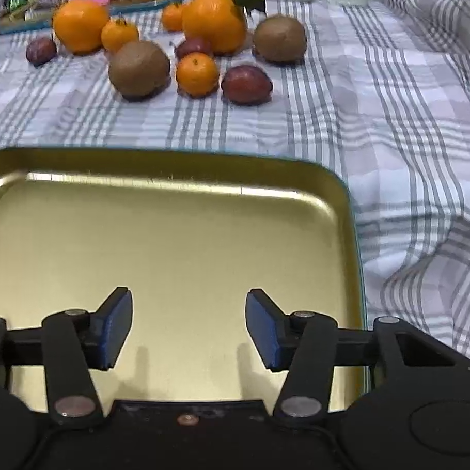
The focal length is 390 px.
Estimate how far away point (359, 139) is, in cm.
28.4
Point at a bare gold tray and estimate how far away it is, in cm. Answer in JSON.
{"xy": [171, 156], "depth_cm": 29.0}
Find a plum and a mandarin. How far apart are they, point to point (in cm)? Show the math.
Plum: at (246, 84), depth ≈ 31.5 cm
Mandarin: at (197, 73), depth ≈ 32.7 cm
Gap in the image plane ≈ 4.4 cm
Depth gap = 32.7 - 31.5 = 1.2 cm
Distance = √(gap in the image plane² + depth gap²) = √(4.4² + 1.2²) = 4.6 cm
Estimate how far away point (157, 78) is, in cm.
34.1
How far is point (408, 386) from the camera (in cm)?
5.6
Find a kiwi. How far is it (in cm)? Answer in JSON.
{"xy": [139, 69], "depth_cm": 33.3}
